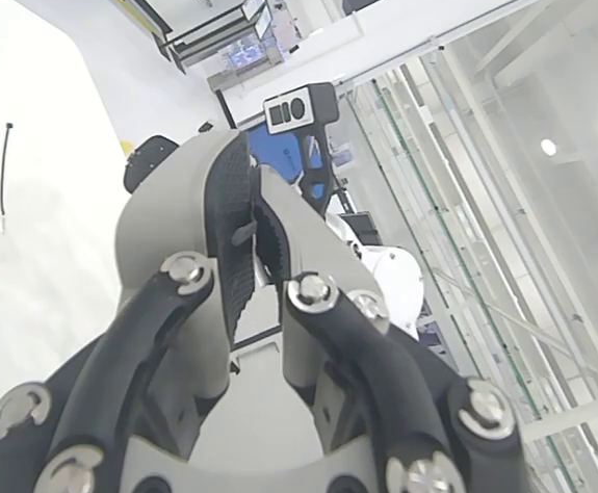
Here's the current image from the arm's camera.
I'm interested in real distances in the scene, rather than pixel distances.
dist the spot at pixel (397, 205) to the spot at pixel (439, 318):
1.14 m.
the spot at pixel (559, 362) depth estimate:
4.85 m.
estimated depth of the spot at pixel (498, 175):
4.45 m.
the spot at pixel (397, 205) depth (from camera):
4.81 m.
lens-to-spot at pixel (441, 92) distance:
4.26 m.
